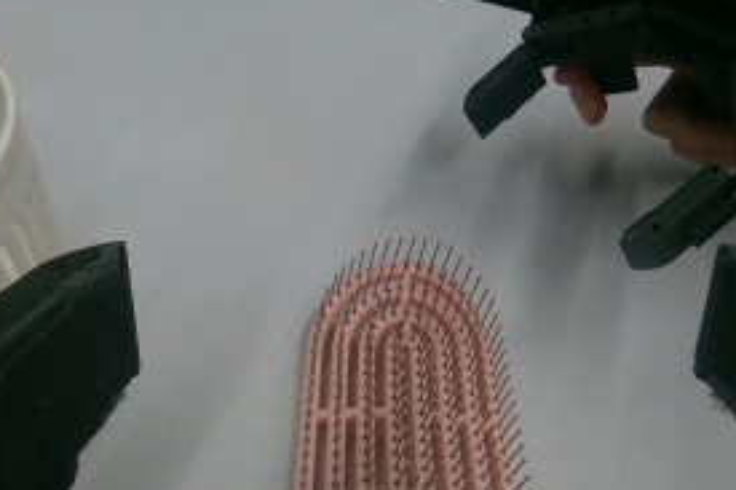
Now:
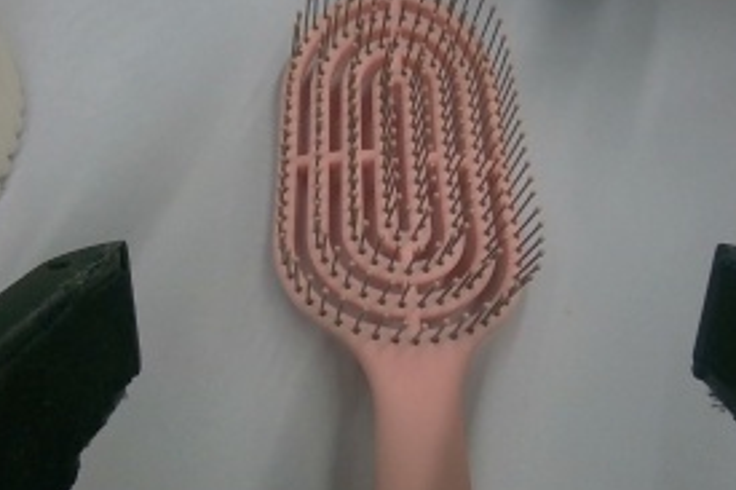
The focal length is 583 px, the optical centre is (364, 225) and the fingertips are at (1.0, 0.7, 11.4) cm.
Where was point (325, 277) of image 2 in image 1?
out of view
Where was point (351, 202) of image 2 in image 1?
[365, 458]
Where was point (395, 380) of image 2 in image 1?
out of view
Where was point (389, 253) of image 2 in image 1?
out of view
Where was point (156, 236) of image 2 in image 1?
[187, 476]
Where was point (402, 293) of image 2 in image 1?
out of view
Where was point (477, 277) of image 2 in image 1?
out of view
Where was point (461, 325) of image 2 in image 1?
out of view
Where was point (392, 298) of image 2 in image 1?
out of view
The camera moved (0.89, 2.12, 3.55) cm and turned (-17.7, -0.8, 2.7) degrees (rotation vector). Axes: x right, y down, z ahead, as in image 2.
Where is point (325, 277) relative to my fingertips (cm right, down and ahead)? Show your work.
Same point in image 1: out of view, so can't triangulate
Depth by eye ≈ 15.4 cm
Right of the camera = (x - centre x) * depth / focal length = (325 - 364) * 15.4 / 583 = -1.0 cm
Down from the camera = (y - centre y) * depth / focal length = (277 - 225) * 15.4 / 583 = 1.4 cm
From the fingertips = (right, down, depth) - fingertips = (-1.0, 1.4, 15.4) - (1.0, 0.7, 11.4) = (-2.0, 0.7, 4.0) cm
Between the fingers? no
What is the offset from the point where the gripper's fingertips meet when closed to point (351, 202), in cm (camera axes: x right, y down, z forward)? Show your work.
Same point in image 1: (365, 458)
Lens distortion: small
With the camera's turn undone = (365, 458) rotated by (17.7, 0.8, -2.7) degrees = (379, 266)
Parallax in y = 266 - 202 = 64 px
Pixels from centre = 266 - 225 = 41 px
Depth = (focal length * move down - pixels from centre * move ahead) / parallax = (583 * 2.12 - 41 * 3.55) / 64 = (1235.96 - 145.55) / 64 = 1090.41 / 64 = 17.0 cm
Right of the camera = (x - centre x) * depth / focal length = (351 - 364) * 17.0 / 583 = -0.4 cm
Down from the camera = (y - centre y) * depth / focal length = (202 - 225) * 17.0 / 583 = -0.7 cm
From the fingertips = (right, down, depth) - fingertips = (-0.4, -0.7, 17.0) - (1.0, 0.7, 11.4) = (-1.4, -1.4, 5.6) cm
Between the fingers? no
